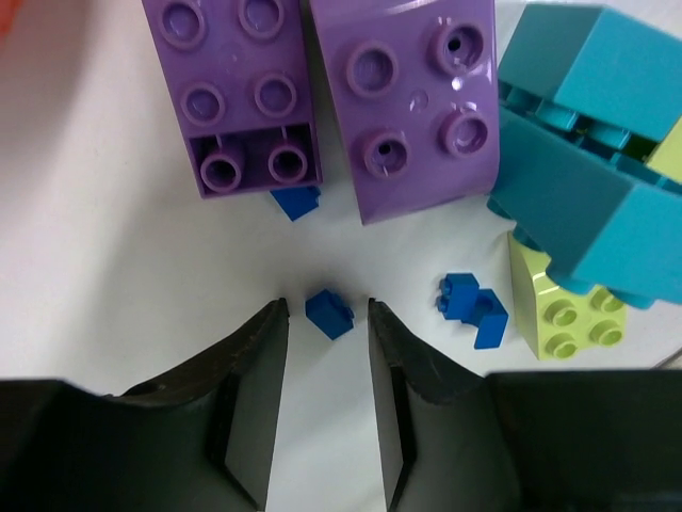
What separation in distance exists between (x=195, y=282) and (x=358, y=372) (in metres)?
0.075

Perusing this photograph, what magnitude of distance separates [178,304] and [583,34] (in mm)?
137

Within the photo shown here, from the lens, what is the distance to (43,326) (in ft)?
0.472

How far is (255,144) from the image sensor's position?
0.103 m

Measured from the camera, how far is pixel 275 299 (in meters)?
0.148

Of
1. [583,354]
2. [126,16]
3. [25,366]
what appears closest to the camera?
[126,16]

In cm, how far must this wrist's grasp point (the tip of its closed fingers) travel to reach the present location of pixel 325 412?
6.0

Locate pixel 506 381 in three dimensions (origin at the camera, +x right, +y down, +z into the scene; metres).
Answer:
(0.013, 0.010, 0.034)

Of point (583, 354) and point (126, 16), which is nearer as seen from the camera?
point (126, 16)

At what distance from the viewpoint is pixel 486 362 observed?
17.7cm

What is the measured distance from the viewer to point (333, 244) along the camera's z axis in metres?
0.138

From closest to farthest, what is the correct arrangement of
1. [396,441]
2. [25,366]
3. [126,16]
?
[396,441] < [126,16] < [25,366]

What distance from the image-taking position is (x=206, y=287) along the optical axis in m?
0.142

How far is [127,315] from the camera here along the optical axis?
0.145m

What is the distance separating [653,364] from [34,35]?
0.255m

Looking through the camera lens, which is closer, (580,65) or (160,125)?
(580,65)

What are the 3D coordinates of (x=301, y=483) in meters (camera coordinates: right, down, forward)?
(-0.022, 0.115, 0.210)

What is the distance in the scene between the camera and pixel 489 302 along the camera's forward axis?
149 mm

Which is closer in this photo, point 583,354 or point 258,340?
point 258,340

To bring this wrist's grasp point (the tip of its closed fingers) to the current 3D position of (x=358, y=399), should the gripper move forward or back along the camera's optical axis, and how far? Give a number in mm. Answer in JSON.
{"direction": "forward", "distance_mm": 32}

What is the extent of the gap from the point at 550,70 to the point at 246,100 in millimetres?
68

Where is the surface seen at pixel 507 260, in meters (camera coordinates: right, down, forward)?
(0.058, 0.002, 0.149)

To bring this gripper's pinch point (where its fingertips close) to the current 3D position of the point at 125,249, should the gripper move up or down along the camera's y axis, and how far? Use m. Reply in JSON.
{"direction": "up", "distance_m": 0.021}

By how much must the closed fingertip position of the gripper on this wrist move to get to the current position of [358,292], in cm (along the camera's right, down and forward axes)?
(1.2, -0.5, 0.1)

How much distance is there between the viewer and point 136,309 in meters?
0.144

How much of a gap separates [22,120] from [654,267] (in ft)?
0.491

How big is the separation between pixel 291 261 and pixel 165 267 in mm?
41
